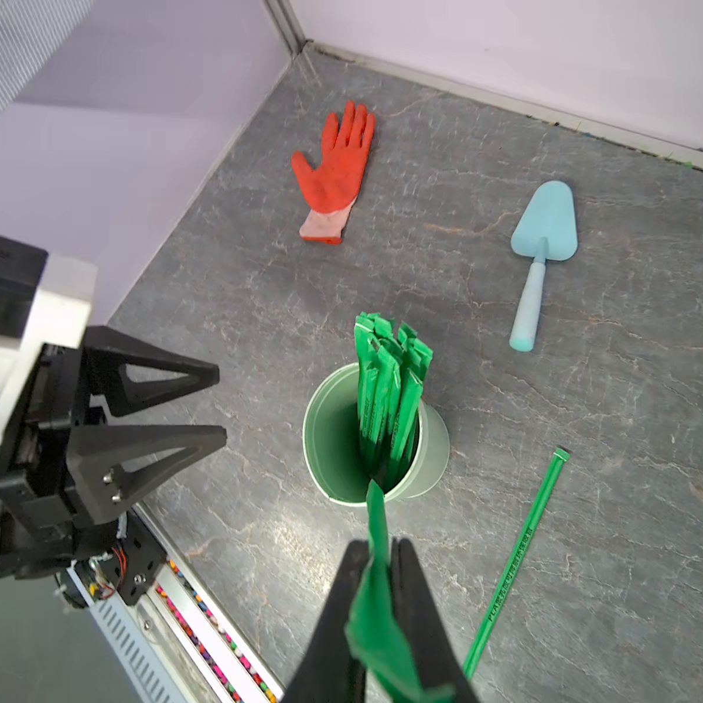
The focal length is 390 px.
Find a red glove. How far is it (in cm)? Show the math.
Location: (331, 186)
Endpoints: (308, 240), (338, 126)
Apparent size = sqrt((338 - 308)**2 + (240 - 126)**2) = 118 px
True size ~ 18.4 cm
Depth = focal length * true size / apparent size = 390 * 18.4 / 118 = 60.8 cm
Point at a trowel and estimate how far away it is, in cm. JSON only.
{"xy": [545, 240], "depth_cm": 46.9}
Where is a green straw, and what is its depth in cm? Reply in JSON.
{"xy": [561, 455], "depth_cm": 40.3}
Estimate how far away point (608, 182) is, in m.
0.478
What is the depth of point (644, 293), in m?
0.430
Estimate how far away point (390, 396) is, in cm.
29.2
